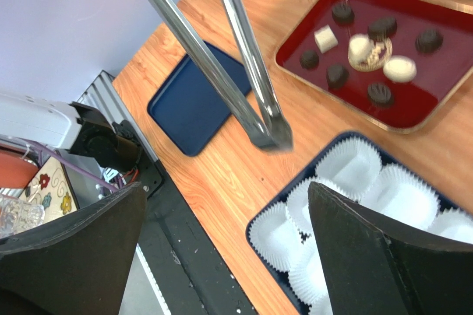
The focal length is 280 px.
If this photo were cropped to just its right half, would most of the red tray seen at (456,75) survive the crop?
Yes

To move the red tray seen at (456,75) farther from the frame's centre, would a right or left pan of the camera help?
Left

